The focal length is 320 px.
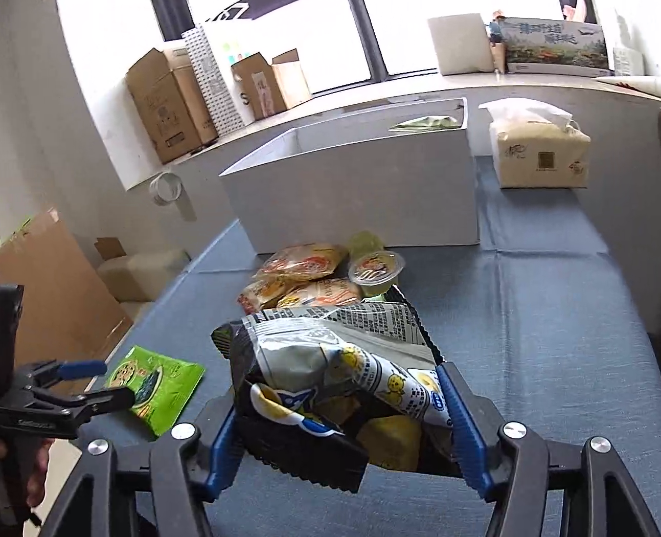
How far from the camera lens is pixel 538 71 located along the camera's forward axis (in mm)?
538

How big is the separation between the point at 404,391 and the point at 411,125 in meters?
0.286

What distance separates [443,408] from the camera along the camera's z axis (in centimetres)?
9.1

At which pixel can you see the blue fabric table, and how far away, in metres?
(557, 342), 0.176 metres

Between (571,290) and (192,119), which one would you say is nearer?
(571,290)

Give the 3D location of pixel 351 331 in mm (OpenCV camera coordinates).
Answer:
(8, 23, 112)

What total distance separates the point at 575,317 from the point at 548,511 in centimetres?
14.7

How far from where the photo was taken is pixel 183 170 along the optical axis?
2.382 ft

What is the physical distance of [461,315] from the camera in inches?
9.03

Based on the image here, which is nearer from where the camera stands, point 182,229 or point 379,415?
point 379,415

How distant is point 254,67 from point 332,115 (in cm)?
48.1

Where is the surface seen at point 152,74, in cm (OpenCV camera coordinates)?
(-57.8, -62.8, 74.9)

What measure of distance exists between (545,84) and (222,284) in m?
0.594

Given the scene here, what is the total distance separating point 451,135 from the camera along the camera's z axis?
0.780 feet

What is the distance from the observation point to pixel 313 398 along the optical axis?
88 mm

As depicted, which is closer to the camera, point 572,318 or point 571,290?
point 572,318

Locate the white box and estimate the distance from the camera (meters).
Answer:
(363, 189), 0.303 meters

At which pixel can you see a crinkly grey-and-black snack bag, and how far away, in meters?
(332, 383), 0.091 meters

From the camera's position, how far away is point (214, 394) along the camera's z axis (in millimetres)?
243

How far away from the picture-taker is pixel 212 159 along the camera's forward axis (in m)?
0.680
